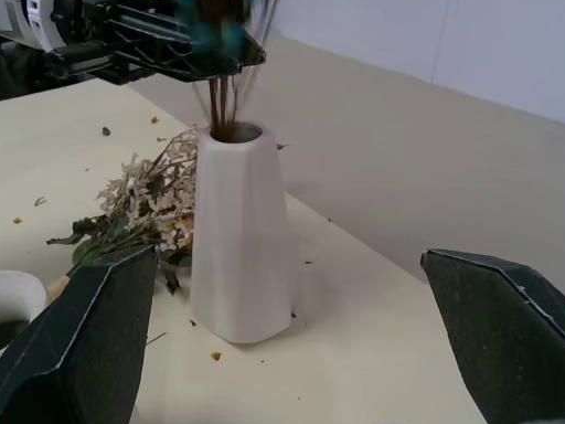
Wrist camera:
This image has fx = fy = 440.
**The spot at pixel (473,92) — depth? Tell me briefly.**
Its depth is about 26.4 inches.

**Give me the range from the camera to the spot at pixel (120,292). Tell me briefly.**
3.0 inches, roughly.

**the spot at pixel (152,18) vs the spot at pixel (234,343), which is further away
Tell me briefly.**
Looks like the spot at pixel (234,343).

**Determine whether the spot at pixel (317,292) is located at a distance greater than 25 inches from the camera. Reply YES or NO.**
NO

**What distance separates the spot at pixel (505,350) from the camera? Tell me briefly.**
I'd say 2.9 inches.

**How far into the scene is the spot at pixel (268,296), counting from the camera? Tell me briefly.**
About 11.1 inches.

